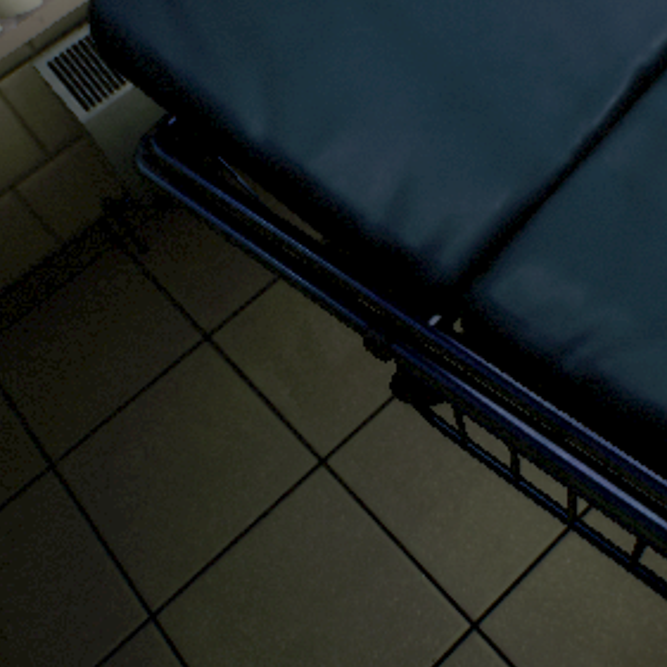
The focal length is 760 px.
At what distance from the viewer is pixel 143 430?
1.96m

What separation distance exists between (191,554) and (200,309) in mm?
668

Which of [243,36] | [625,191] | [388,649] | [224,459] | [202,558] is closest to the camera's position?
[625,191]

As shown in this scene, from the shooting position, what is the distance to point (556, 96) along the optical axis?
1.06 meters

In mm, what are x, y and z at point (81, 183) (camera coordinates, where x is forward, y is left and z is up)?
(2127, 685, 411)

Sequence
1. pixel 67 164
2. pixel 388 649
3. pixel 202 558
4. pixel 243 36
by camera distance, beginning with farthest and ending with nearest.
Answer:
pixel 67 164 → pixel 202 558 → pixel 388 649 → pixel 243 36

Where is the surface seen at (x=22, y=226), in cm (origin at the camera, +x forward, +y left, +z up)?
(209, 83, 29)

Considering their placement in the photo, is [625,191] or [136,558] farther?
[136,558]

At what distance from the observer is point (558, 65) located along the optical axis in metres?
1.08

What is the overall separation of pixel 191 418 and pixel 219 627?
1.70 feet

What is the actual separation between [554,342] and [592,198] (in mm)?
222

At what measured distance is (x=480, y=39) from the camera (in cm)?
110

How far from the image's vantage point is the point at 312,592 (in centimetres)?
165

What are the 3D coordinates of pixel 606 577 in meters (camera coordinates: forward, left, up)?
(1.51, -0.56, -0.50)

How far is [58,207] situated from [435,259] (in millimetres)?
1462

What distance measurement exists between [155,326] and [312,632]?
936mm

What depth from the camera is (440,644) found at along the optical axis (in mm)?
1531

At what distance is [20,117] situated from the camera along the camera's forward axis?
1905 millimetres

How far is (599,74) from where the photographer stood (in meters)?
1.07

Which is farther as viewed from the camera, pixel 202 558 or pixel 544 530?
pixel 202 558

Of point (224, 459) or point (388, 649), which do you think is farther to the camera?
point (224, 459)

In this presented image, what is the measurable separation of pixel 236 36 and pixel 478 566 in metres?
1.13

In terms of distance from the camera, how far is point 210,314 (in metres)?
2.09
